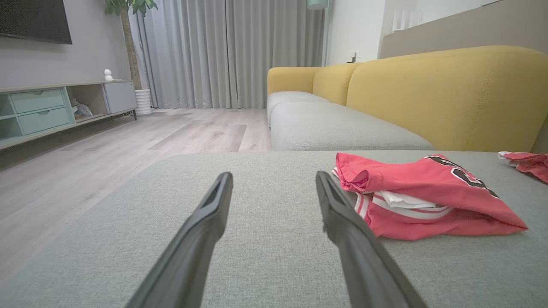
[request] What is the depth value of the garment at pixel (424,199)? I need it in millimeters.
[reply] It's 233 millimeters away.
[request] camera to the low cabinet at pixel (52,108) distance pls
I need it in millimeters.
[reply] That's 1547 millimeters.
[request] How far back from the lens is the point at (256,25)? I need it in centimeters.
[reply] I'd estimate 328.8 centimeters.
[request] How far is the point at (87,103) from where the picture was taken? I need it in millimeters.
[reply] Maybe 2137 millimeters.
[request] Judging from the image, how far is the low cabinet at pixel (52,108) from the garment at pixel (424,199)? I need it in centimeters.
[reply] 236.3 centimeters
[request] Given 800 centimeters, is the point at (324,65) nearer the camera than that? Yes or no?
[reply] Yes.
